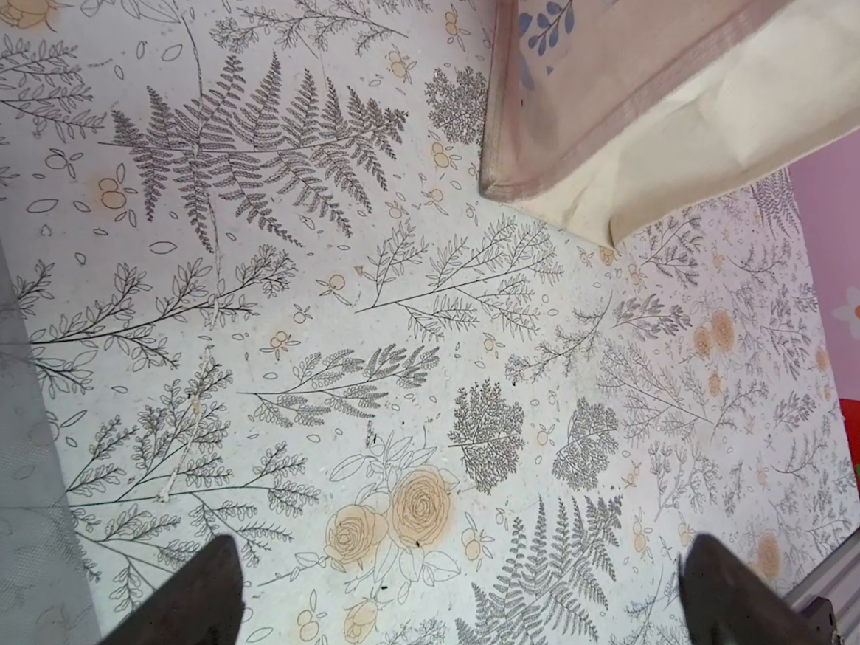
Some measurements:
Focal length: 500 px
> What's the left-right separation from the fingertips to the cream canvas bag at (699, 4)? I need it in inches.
Right 4.2 in
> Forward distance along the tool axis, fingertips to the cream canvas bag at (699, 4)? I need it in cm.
19.4 cm
